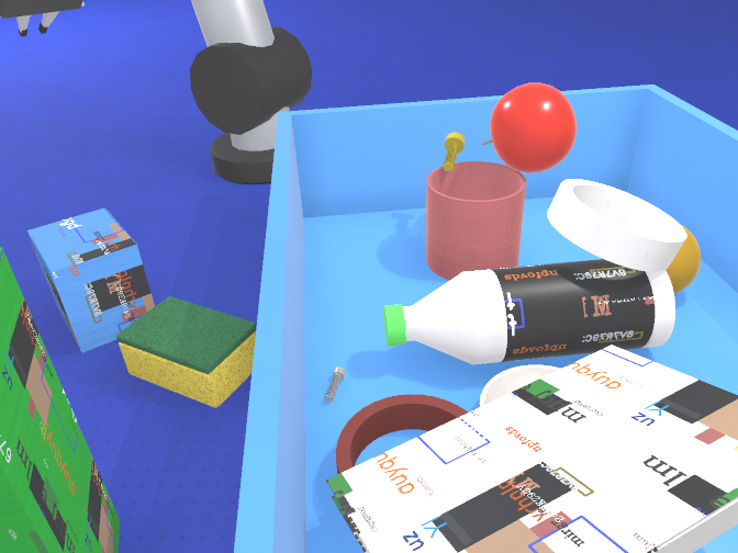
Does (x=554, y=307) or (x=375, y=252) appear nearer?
(x=554, y=307)

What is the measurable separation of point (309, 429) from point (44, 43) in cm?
161.1

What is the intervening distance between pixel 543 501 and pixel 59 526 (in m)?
0.213

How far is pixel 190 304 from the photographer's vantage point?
0.482 meters

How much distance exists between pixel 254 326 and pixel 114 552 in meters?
0.174

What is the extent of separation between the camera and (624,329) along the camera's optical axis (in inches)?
16.85

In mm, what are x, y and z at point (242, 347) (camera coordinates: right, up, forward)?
(-93, -52, 447)

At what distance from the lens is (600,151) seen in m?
0.670

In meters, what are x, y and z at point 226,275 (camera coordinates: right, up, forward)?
(-0.138, 0.000, 0.590)

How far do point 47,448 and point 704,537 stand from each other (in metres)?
0.279

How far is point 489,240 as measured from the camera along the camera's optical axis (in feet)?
1.734

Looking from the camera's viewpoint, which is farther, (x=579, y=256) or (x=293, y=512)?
(x=579, y=256)

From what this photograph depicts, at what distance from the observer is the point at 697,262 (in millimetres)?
490

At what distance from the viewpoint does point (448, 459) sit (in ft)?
1.069

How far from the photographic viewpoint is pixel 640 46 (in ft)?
4.206

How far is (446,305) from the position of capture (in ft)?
1.412

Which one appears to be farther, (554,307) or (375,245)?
(375,245)
